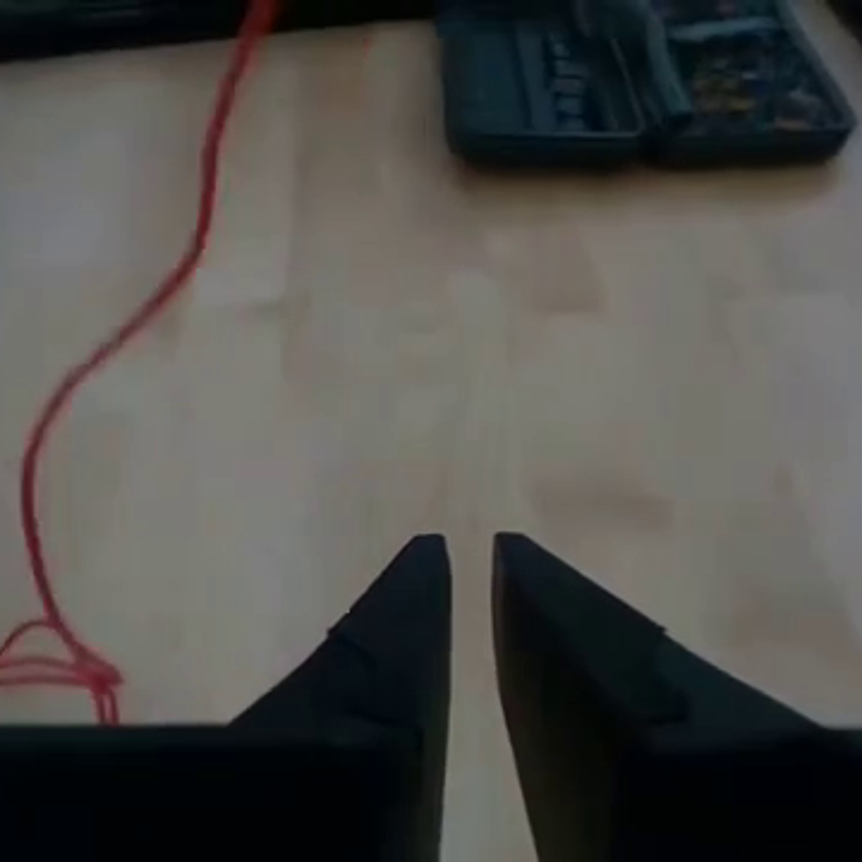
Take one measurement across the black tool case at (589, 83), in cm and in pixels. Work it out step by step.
Real size ≈ 17.7 cm
Endpoints: (444, 83), (832, 83)
Size in the image = 832 - 444 = 388 px
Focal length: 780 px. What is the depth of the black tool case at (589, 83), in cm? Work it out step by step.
Depth = focal length · real size / size in the image = 780 · 17.7 / 388 = 35.6 cm
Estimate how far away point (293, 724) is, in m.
0.057
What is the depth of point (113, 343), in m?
0.315
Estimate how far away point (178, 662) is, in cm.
23.4
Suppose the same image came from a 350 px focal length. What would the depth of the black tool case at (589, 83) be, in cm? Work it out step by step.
Depth = focal length · real size / size in the image = 350 · 17.7 / 388 = 16.0 cm
